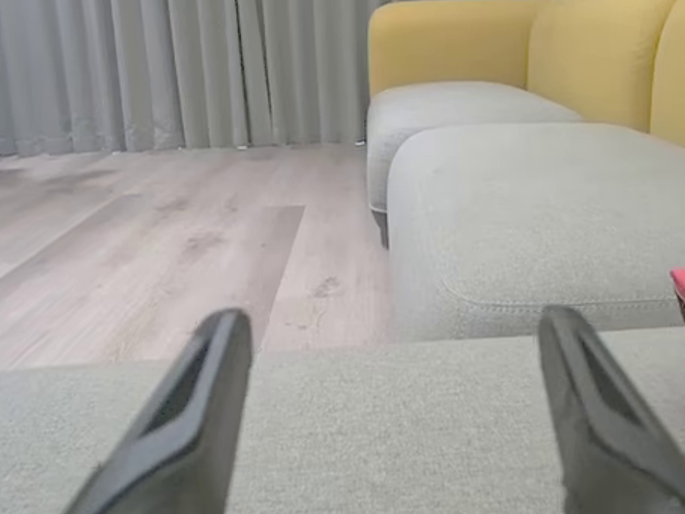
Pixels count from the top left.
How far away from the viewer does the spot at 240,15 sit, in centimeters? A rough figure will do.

362 centimeters

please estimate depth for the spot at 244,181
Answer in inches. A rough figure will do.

116 inches

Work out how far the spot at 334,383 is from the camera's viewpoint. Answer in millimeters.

438 millimeters

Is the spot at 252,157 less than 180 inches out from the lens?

Yes

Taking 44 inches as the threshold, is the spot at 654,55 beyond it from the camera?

Yes

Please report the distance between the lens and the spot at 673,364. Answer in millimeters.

429 millimeters

